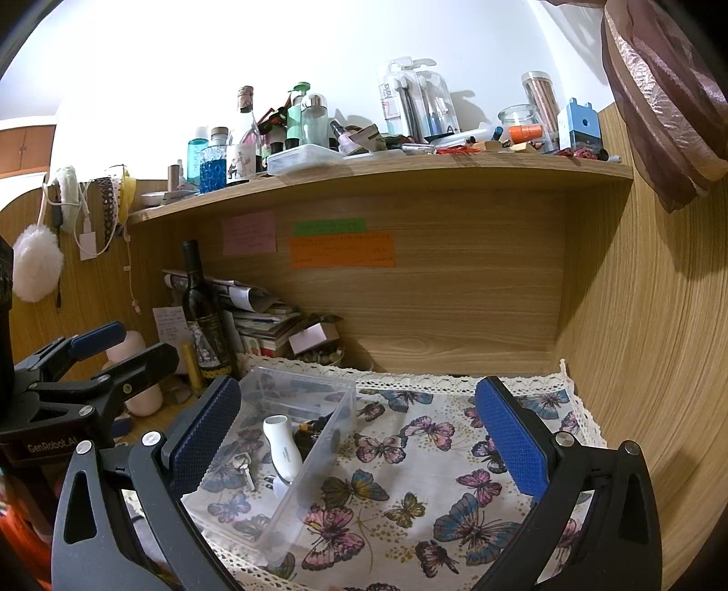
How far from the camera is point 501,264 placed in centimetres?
44.2

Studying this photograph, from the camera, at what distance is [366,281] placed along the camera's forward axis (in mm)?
524

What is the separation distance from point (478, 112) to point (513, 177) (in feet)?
0.744

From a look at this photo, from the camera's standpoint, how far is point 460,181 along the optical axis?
0.330 m

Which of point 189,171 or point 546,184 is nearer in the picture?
point 546,184

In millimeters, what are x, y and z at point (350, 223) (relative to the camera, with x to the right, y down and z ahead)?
(-11, -142, 500)

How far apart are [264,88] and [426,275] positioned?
1.810 ft

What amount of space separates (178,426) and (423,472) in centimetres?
30.7

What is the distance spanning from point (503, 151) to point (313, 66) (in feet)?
1.584

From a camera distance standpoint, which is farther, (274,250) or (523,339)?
(274,250)

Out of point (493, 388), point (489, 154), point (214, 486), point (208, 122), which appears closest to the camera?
point (493, 388)

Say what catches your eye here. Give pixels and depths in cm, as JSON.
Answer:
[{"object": "butterfly cloth", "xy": [432, 455], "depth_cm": 31.6}]

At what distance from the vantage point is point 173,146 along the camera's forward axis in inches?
23.17

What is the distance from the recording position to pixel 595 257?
28.5 cm

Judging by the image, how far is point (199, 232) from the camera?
0.605m

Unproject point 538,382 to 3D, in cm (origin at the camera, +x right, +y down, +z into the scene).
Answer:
(30.9, 13.6, 39.0)

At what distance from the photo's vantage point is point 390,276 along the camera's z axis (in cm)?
50.8

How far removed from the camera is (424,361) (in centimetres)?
53.1
